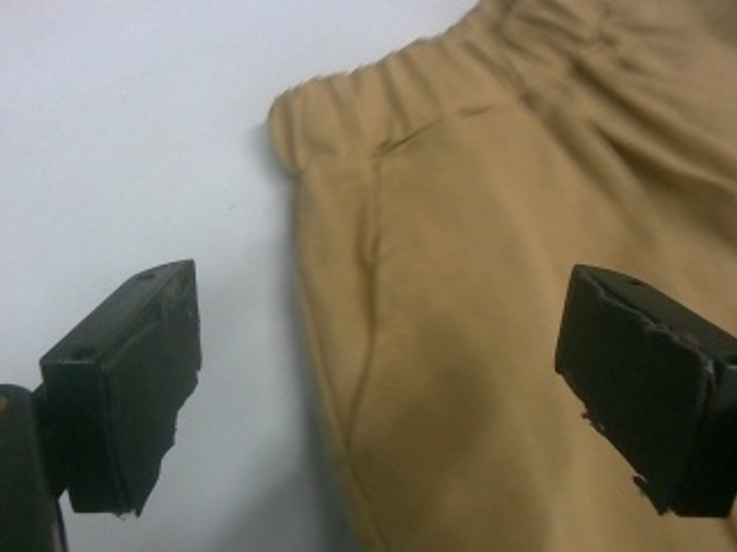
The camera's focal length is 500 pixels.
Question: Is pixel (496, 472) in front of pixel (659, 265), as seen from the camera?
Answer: Yes

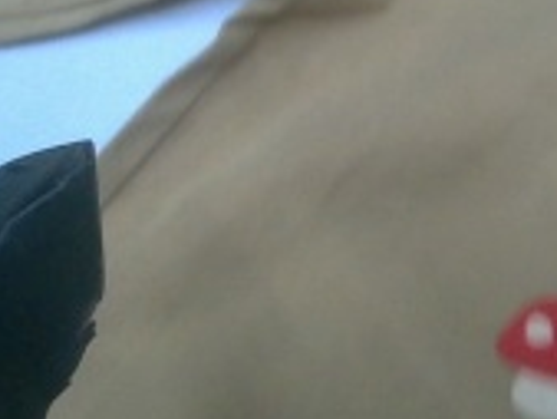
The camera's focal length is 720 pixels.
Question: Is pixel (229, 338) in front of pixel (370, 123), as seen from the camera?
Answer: Yes

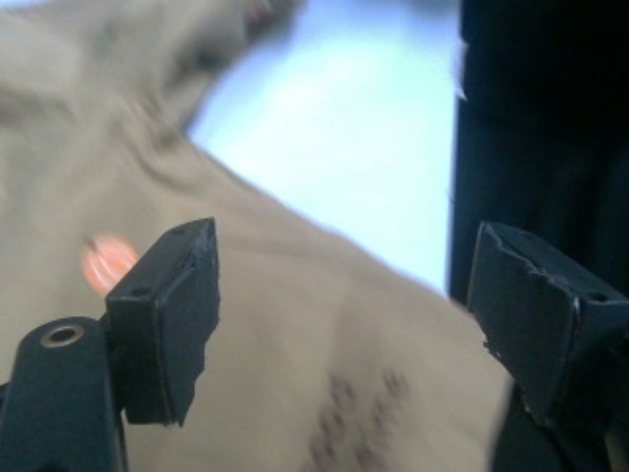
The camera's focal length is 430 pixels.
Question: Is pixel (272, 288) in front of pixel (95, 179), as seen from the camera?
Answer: Yes

